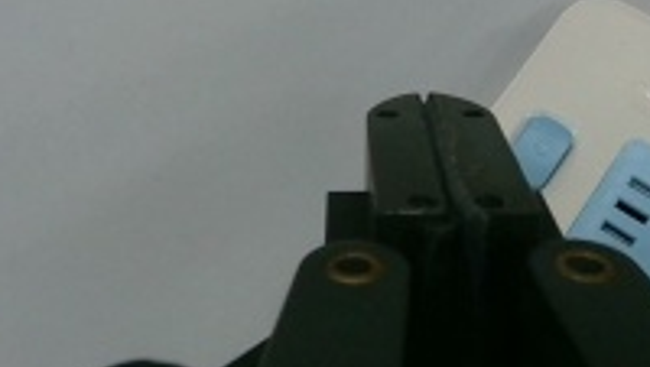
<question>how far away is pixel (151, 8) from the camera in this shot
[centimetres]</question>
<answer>Maybe 23.6 cm.</answer>
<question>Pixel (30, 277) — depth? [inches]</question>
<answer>Somewhere near 8.2 in.</answer>
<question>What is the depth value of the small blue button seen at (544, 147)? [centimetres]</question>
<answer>16.5 cm, roughly.</answer>
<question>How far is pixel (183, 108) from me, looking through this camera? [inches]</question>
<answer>8.7 in, roughly.</answer>
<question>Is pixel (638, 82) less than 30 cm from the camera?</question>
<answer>yes</answer>
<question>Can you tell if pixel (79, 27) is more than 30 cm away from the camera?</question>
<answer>no</answer>
